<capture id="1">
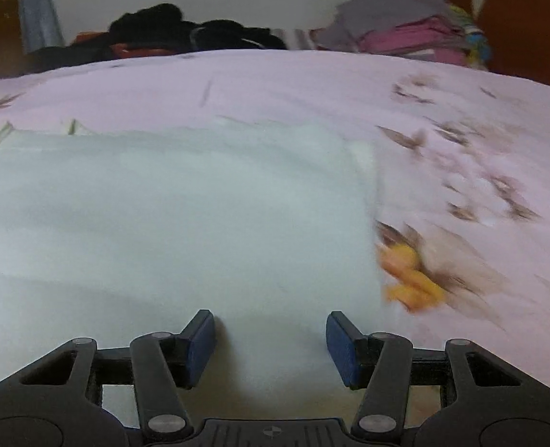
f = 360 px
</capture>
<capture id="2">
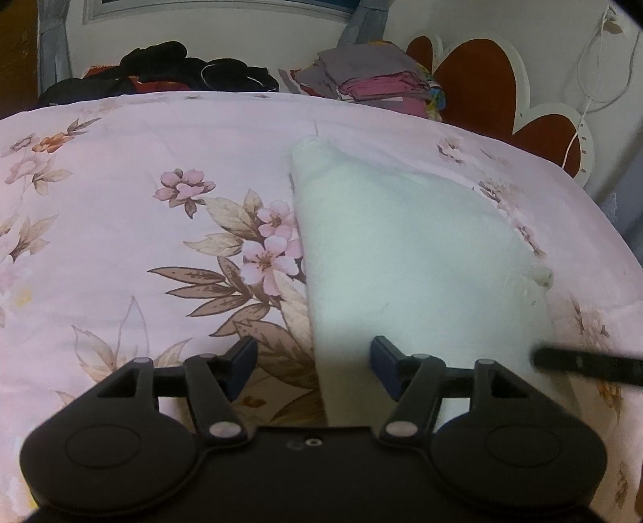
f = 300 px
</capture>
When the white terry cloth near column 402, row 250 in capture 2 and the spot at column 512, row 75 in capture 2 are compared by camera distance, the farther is the spot at column 512, row 75 in capture 2.
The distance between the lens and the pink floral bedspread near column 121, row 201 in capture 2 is 198mm.
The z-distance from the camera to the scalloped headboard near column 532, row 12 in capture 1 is 873mm.
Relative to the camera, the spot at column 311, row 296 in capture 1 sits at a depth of 162mm.
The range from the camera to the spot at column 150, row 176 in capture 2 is 223mm.
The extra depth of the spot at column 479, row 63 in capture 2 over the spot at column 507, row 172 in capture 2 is 552mm.
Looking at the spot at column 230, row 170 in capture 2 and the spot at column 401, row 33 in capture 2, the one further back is the spot at column 401, row 33 in capture 2.
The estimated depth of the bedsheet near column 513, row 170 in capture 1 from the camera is 285mm.
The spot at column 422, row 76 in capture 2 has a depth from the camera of 1146mm.
